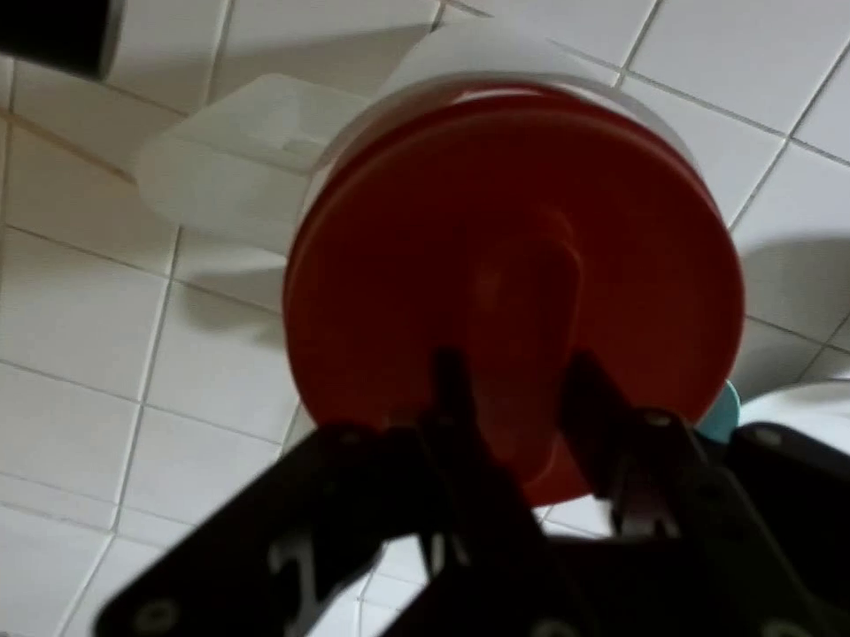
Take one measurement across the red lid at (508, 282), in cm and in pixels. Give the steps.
True size ≈ 11.4 cm
Opposite edges: (312, 208), (730, 367)
Size in pixels = √((730 − 312)² + (367 − 208)²) = 447 px
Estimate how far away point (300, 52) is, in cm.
37.4
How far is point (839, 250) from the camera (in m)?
0.422
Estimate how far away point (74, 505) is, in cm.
54.8
